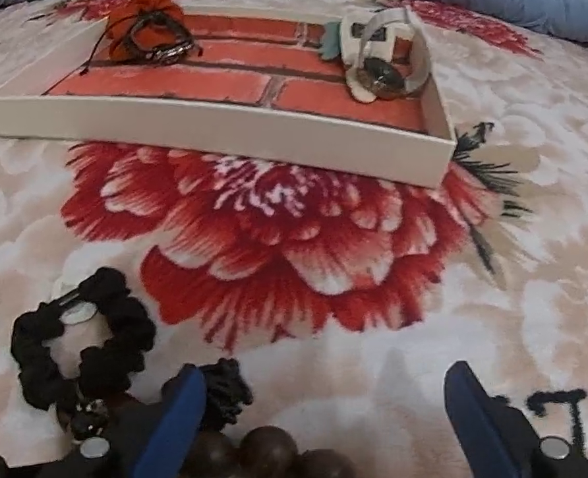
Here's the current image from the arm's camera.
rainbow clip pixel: Not in the image.
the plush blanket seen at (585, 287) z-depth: 188 millimetres.
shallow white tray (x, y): (215, 126)
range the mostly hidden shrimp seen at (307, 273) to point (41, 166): No mostly hidden shrimp in this image.
